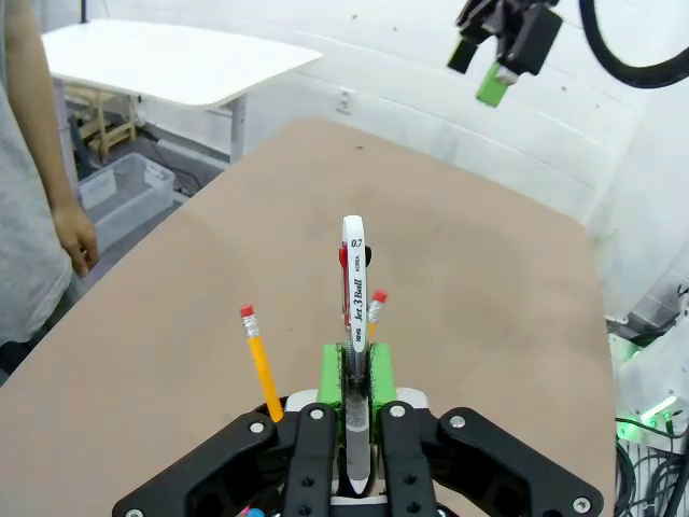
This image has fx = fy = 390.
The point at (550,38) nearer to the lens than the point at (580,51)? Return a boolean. True
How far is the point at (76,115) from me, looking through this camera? By my estimate, the point at (76,115) is 2143 millimeters from the camera.
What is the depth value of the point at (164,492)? The camera's distance to the point at (164,492) comes out to 71 millimeters.
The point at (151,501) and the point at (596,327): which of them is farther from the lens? Seen from the camera, of the point at (151,501) and the point at (596,327) the further one is the point at (596,327).
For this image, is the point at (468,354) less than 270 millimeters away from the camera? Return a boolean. False
